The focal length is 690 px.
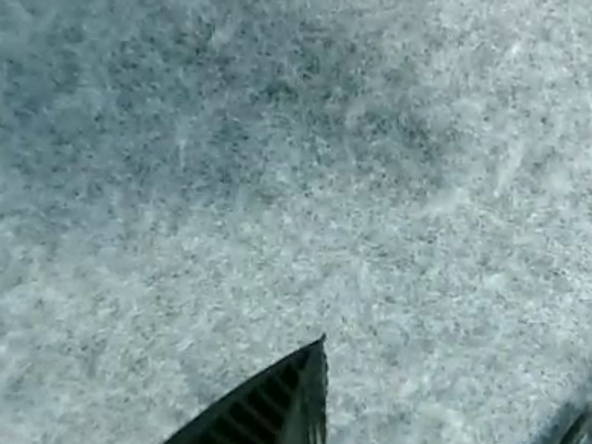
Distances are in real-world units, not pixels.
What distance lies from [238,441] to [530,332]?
13.6 centimetres

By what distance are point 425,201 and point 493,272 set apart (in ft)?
0.105

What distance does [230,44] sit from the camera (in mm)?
227

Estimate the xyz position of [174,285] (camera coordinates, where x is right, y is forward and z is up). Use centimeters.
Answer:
(-3.8, 21.8, -2.0)

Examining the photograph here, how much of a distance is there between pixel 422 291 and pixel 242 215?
0.204 feet

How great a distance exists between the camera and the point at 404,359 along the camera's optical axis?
0.697ft

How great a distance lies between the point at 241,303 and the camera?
0.216m

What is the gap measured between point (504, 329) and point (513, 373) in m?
0.014

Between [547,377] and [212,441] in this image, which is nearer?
[212,441]

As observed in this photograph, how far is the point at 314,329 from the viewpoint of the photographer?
0.214 meters

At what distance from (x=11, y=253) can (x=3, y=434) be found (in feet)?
0.178

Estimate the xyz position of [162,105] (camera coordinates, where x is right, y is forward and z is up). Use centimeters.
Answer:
(-4.1, 22.2, 3.6)

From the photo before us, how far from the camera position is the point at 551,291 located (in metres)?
0.215

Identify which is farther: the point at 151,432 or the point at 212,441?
the point at 151,432

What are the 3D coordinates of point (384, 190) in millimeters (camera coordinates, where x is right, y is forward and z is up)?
(28, 221, 10)

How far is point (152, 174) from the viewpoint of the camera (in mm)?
223

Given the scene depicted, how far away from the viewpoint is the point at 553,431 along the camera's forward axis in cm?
20.8

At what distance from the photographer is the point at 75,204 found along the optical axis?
0.222 metres

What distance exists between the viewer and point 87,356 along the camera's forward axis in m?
0.215

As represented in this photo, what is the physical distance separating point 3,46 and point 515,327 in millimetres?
184
